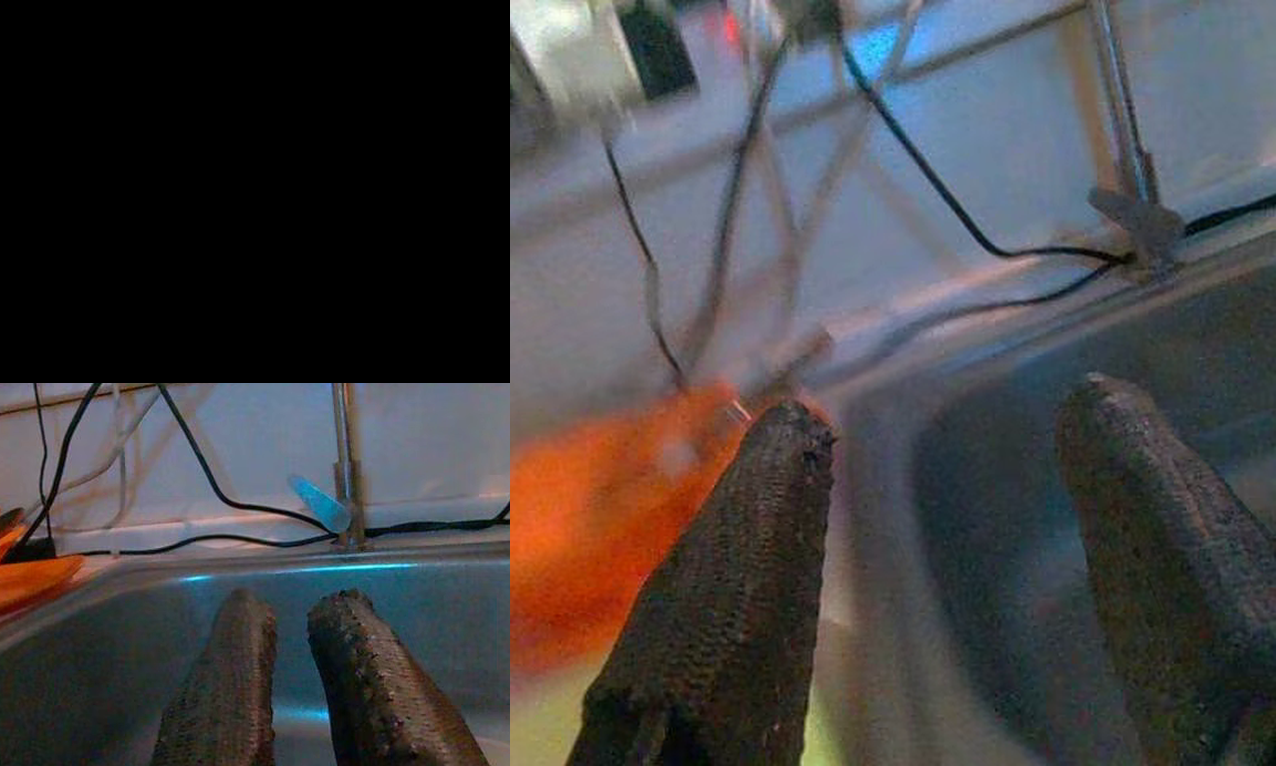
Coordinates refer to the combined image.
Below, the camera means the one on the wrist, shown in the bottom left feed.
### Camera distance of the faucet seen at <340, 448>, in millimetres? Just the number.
428

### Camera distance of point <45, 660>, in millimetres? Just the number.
361

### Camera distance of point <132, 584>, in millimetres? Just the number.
453

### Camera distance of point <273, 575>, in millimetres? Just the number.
437

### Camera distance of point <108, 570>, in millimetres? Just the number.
495

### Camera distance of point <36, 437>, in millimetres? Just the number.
553

